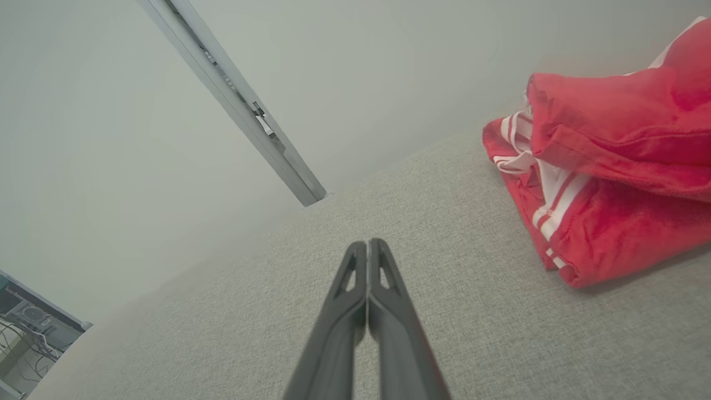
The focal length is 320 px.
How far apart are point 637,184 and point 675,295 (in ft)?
0.181

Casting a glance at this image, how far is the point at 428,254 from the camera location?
0.793ft

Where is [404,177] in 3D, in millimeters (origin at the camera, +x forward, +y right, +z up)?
(359, 56, 25)

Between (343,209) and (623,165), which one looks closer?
(623,165)

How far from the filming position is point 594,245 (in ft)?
0.523

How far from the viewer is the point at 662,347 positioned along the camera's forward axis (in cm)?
13.1

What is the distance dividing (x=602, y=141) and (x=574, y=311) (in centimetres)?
9.1

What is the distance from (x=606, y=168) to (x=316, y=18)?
1.491 feet

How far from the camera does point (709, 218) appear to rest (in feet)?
0.488

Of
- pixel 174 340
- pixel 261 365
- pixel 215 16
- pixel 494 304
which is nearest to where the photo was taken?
pixel 494 304

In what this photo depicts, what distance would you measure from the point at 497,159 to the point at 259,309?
10.19 inches

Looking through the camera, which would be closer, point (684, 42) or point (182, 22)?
point (684, 42)

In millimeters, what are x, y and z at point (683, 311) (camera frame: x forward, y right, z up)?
(135, 151, -51)

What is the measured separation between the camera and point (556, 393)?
0.141m

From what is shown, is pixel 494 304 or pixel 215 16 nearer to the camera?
pixel 494 304

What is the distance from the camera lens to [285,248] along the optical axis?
0.383m

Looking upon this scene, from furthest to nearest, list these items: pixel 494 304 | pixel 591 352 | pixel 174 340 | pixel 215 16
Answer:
pixel 215 16
pixel 174 340
pixel 494 304
pixel 591 352

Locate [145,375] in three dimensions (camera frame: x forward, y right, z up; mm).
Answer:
(337, -226, -190)

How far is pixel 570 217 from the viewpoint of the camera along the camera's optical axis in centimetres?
17.2

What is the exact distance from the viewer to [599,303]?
0.515 ft

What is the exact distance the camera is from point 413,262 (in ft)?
0.799

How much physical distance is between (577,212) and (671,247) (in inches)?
1.79

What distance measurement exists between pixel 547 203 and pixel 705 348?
0.316 feet
